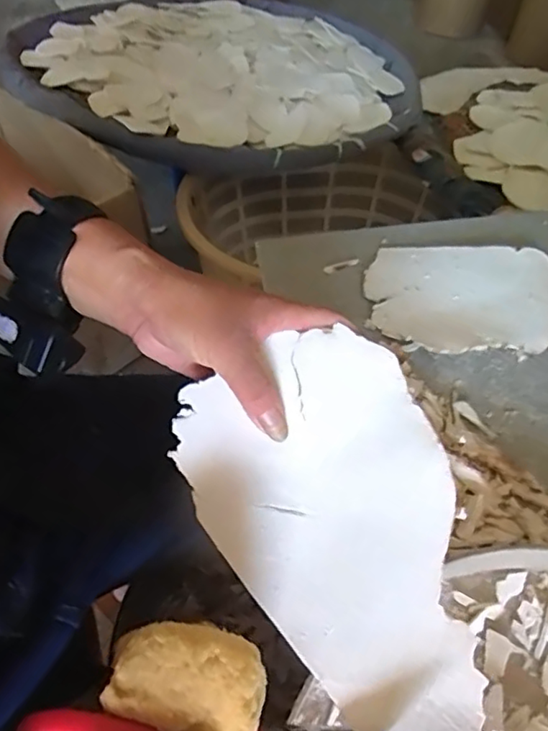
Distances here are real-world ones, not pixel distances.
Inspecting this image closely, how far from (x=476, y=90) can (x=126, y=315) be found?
144.1cm

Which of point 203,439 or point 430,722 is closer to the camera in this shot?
point 430,722

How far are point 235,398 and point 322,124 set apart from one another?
3.500 feet

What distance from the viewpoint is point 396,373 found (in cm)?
34.2

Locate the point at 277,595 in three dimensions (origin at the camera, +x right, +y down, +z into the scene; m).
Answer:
(0.002, 0.114, 0.288)

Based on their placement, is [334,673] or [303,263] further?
[303,263]

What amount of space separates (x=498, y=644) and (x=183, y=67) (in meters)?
1.351

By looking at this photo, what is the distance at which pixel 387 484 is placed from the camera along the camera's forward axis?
1.028ft

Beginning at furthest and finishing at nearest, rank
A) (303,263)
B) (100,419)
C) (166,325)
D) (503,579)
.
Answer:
1. (303,263)
2. (100,419)
3. (503,579)
4. (166,325)

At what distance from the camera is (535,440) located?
1.440 feet

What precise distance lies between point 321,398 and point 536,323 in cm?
26.2

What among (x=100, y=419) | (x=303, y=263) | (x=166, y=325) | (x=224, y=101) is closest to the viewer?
(x=166, y=325)

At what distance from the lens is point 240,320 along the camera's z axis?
31.8 centimetres

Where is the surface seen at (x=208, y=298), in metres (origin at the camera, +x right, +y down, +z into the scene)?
(-0.036, -0.036, 0.314)

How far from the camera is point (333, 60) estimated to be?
1.429 m

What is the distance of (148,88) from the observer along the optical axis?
1.216m

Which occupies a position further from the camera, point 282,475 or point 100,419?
point 100,419

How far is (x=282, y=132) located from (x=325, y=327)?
0.946m

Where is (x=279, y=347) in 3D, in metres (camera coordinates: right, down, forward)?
(0.003, -0.010, 0.339)

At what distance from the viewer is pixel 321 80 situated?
1.285 metres

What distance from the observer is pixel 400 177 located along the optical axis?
1.299 meters

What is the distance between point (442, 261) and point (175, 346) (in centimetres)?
32.6

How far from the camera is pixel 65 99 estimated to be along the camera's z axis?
1.148m
